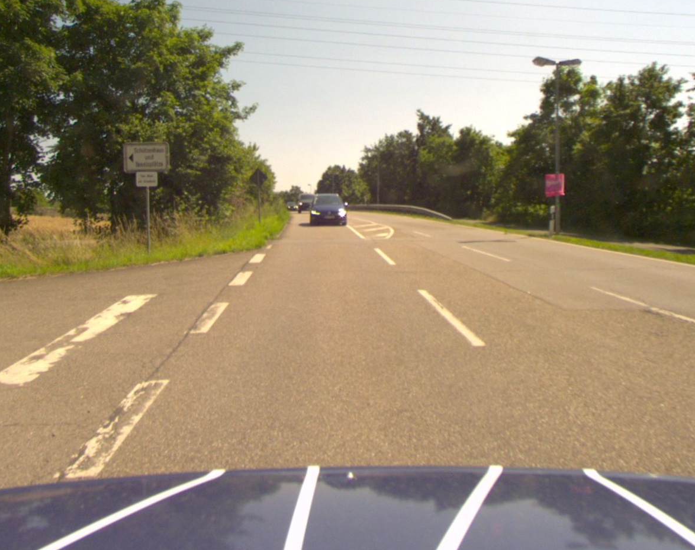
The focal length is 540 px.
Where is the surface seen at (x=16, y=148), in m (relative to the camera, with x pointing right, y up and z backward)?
(-11.33, 4.29, -17.27)

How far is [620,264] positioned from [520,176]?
26038 millimetres

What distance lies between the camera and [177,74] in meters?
19.0

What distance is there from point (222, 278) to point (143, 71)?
10.1 metres

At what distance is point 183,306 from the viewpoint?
813cm

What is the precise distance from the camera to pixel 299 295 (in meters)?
8.85

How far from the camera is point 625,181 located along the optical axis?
2420cm

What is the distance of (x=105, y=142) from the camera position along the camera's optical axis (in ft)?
58.4

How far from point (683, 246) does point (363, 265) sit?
13492 millimetres

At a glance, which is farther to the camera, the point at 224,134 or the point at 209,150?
the point at 224,134

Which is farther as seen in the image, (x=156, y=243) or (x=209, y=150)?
(x=209, y=150)

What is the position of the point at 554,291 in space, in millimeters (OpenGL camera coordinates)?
(3224, -212, -8839)

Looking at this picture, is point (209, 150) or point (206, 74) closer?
point (209, 150)

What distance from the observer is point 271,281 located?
33.1 ft

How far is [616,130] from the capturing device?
23.1m

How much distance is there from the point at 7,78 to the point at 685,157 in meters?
26.6

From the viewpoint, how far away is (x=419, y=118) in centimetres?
6046

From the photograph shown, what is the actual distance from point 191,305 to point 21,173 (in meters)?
13.4

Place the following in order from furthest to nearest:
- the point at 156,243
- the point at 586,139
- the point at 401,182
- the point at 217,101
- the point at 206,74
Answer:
the point at 401,182 → the point at 586,139 → the point at 217,101 → the point at 206,74 → the point at 156,243

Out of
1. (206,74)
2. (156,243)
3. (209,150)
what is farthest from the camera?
(206,74)

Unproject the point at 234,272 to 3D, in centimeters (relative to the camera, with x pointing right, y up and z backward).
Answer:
(-242, 10, -1129)

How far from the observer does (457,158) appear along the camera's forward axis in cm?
4487

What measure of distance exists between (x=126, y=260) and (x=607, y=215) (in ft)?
70.9
